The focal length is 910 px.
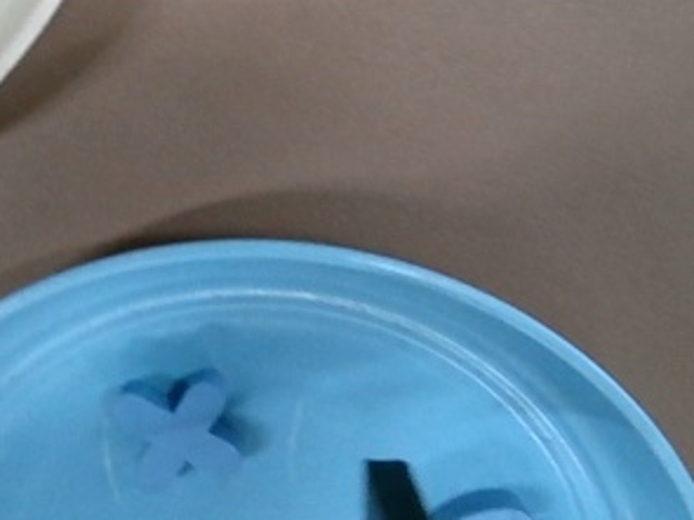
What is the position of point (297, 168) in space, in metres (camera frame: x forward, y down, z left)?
(0.191, -0.019, 0.011)

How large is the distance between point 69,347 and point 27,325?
1.3 centimetres

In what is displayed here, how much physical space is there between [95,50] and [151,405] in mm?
77

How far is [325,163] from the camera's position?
0.191 metres

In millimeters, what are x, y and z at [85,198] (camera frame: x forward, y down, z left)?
(190, -13, 56)

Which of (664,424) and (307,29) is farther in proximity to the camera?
(664,424)

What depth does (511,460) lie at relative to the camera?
0.209m

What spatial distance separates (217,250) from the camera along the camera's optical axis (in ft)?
0.556

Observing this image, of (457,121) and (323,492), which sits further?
(323,492)

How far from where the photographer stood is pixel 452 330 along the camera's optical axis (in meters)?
0.192

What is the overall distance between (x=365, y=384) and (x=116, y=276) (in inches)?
2.38

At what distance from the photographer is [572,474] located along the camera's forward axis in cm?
20.8

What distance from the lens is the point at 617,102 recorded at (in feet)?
0.628

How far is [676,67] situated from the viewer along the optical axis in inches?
7.48

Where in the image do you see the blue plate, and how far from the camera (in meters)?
(601, 408), 0.191 meters

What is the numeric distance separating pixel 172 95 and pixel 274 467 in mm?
85

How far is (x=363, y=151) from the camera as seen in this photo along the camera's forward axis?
191mm
